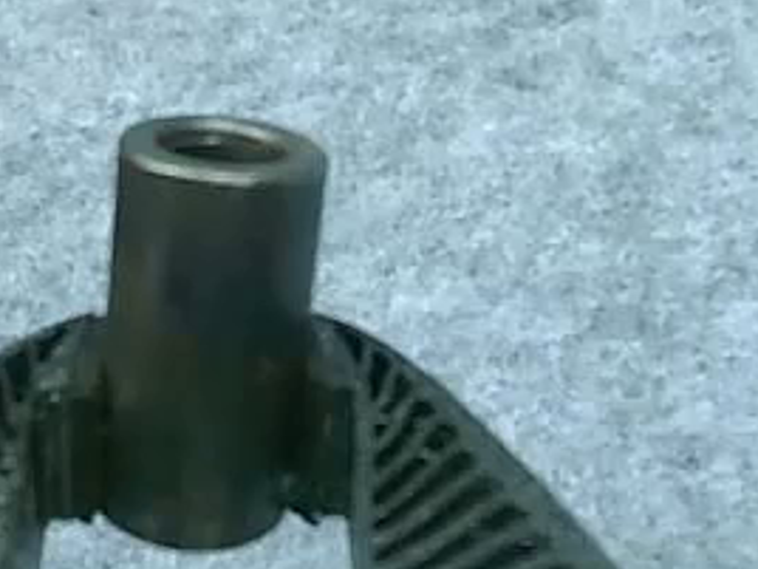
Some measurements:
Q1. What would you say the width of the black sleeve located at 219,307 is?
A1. 1.7 cm

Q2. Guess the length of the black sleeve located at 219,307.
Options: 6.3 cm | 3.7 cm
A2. 3.7 cm

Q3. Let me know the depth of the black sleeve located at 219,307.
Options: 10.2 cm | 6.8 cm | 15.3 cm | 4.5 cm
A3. 10.2 cm

